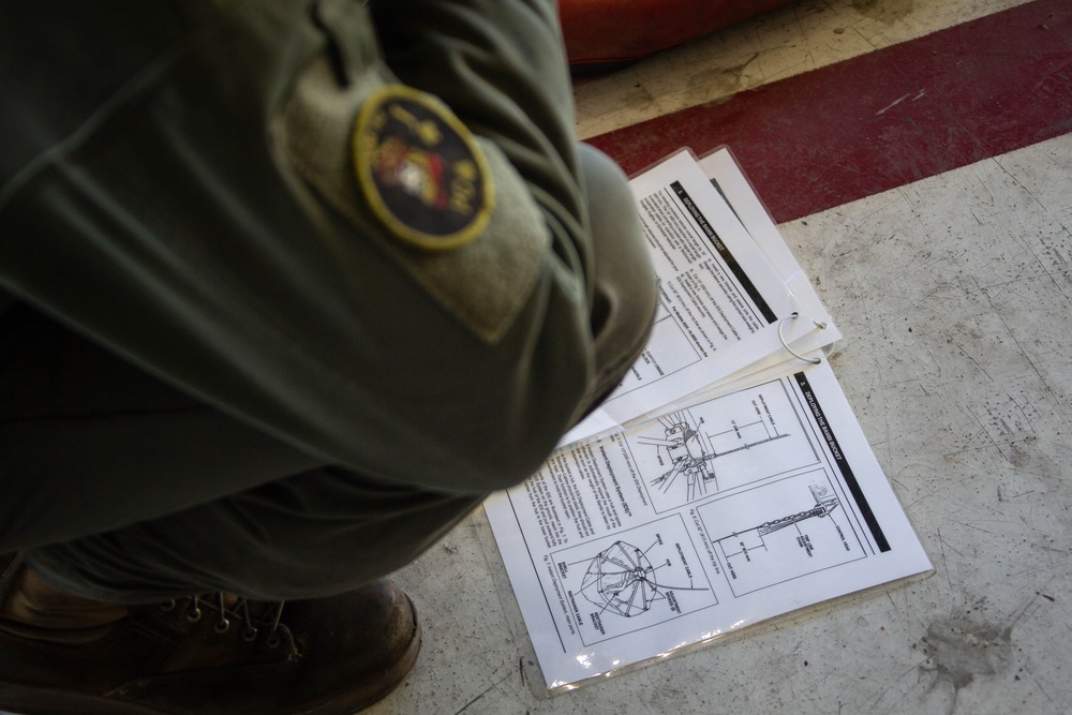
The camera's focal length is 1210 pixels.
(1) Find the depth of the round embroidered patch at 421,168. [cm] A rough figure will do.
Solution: 61 centimeters.
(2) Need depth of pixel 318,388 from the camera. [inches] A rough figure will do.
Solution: Approximately 25 inches.
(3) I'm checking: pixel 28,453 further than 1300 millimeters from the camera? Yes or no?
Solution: No
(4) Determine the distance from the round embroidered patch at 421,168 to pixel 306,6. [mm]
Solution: They're about 95 millimeters apart.
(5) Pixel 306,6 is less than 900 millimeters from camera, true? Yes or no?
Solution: Yes
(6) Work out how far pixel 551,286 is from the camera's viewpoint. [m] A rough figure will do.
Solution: 0.65 meters.
